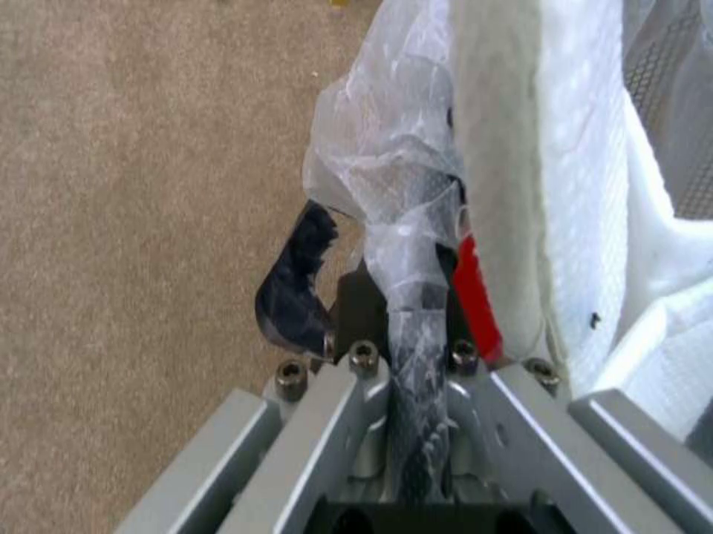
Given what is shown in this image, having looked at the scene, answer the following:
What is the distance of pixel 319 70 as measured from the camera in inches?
20.34

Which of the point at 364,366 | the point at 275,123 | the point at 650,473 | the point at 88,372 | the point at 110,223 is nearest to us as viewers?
the point at 650,473

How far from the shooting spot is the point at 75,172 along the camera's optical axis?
0.41 meters

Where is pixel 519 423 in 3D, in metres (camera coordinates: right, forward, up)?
(0.036, 0.080, -0.026)

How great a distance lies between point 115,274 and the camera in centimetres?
38.8

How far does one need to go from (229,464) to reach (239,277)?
0.36 m

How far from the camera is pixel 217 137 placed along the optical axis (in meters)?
0.46

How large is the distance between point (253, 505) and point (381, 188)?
0.09m

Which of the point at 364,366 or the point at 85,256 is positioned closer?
the point at 364,366

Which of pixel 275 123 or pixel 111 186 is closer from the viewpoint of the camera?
pixel 111 186

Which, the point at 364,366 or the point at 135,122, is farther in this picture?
the point at 135,122

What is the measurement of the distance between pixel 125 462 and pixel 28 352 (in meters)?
0.13

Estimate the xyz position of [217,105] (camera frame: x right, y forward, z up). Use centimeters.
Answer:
(-17.8, 46.8, 16.0)

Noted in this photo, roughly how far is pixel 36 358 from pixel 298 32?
0.43 metres

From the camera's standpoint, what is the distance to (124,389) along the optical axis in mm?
360

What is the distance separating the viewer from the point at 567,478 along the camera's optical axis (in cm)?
6.9

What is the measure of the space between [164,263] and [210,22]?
10.70 inches

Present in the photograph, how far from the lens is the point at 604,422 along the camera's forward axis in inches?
3.03

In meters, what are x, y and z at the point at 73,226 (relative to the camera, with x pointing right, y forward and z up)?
(-0.308, 0.393, 0.036)

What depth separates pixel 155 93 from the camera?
1.494 ft

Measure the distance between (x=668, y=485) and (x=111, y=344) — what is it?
43.3cm

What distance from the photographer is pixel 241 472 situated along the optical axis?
0.08 meters

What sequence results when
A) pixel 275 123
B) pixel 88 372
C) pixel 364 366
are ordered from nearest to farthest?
pixel 364 366
pixel 88 372
pixel 275 123
